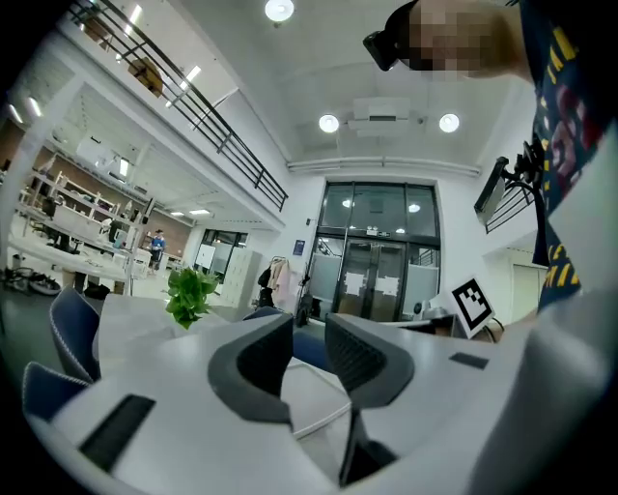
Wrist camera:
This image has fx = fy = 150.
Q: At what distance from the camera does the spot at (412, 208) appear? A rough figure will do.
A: 3.6 metres
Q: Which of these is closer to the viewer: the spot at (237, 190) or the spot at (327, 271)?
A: the spot at (237, 190)
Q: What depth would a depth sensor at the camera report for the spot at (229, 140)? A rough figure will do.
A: 2.5 metres
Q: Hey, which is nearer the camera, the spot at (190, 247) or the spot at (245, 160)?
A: the spot at (245, 160)
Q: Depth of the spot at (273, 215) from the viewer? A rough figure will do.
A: 3.9 metres
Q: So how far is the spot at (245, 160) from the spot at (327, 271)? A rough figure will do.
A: 3.5 metres
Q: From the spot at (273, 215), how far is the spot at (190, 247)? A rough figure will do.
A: 4.8 metres
